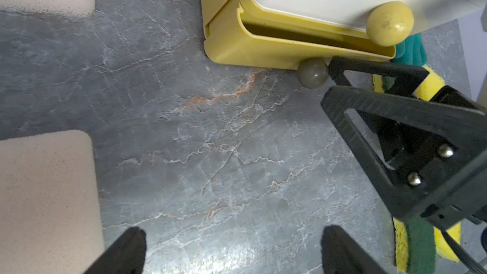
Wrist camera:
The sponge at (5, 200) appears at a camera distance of 12.4 cm.
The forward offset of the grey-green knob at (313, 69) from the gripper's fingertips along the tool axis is 14.7 cm.
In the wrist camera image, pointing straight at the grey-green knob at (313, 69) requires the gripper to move up.
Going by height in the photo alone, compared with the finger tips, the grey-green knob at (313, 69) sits higher.
